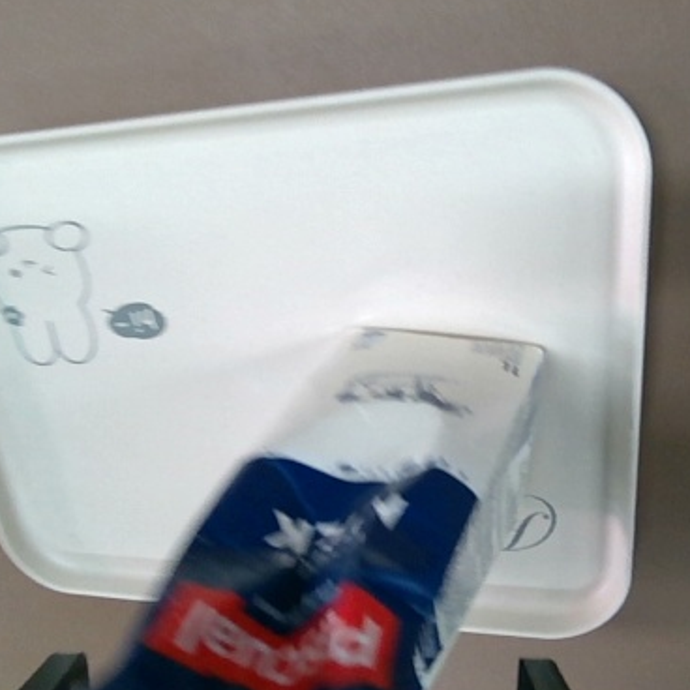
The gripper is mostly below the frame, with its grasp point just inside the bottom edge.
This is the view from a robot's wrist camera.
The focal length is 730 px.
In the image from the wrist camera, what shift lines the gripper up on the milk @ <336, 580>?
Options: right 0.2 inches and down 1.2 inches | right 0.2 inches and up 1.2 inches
right 0.2 inches and up 1.2 inches
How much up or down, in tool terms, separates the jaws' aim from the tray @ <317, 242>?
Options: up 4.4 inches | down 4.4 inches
up 4.4 inches
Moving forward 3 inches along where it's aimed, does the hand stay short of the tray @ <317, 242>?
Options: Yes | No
Yes
